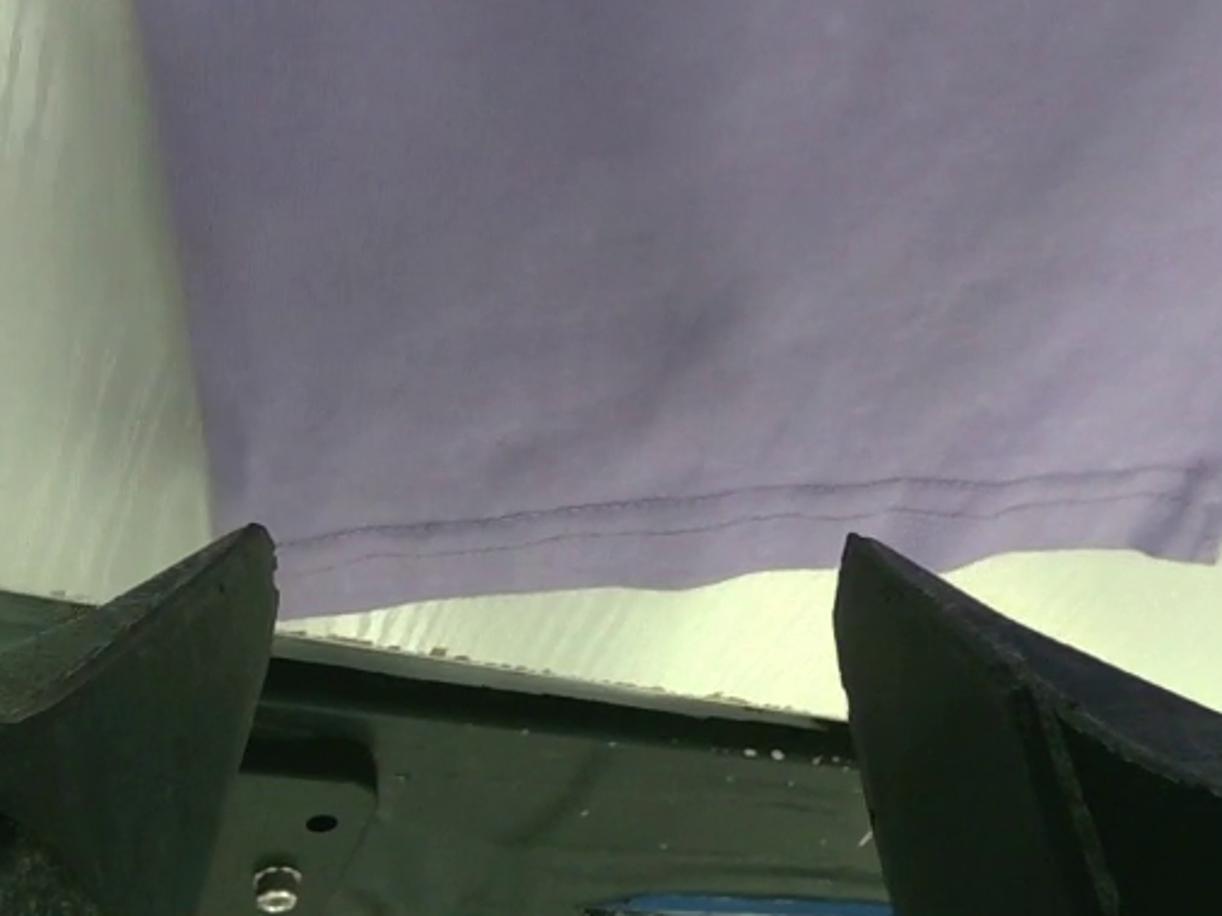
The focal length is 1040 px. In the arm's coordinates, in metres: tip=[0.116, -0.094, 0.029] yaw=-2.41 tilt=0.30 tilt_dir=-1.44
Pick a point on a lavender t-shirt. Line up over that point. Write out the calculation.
Lavender t-shirt: pixel (791, 196)
Going straight down, the gripper lands at: (522, 447)
Offset right in the image: about 0.039 m
Offset up in the image: about 0.042 m
Image right, in the arm's axes = (cos(yaw), sin(yaw)) = (cos(-2.41), sin(-2.41)) = (-0.744, -0.668)
Image up, in the arm's axes = (-sin(yaw), cos(yaw)) = (0.668, -0.744)
Move = offset right * image right + offset up * image up = 0.039 * (-0.744, -0.668) + 0.042 * (0.668, -0.744) = (-0.001, -0.057) m
New position = tip + move = (0.116, -0.094) + (-0.001, -0.057) = (0.115, -0.151) m
Length of the move = sqrt((-0.001)^2 + (-0.057)^2) = 0.057 m
Lined up already (within 0.02 m)? 0.057 >= 0.02, so no
